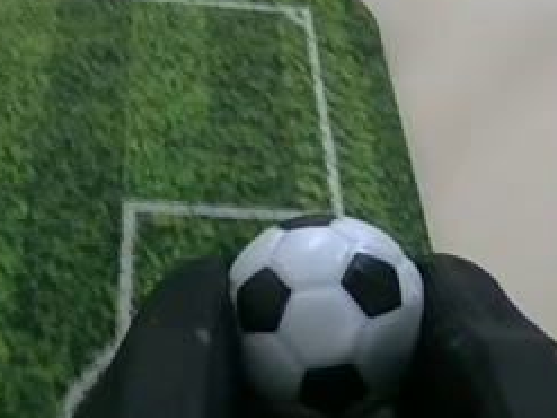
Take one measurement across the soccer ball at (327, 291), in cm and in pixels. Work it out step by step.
Real span ~ 1.9 cm
Endpoints: (315, 219), (347, 406)
Apparent span = sqrt((347 - 315)**2 + (406 - 219)**2) = 190 px
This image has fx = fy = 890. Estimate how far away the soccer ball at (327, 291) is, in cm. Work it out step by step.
Depth = focal length * real span / apparent span = 890 * 1.9 / 190 = 8.9 cm
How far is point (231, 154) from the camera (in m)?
0.138
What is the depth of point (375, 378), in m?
0.086
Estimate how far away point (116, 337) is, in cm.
11.3
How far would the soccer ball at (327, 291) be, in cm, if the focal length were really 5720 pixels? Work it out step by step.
Depth = focal length * real span / apparent span = 5720 * 1.9 / 190 = 57.2 cm
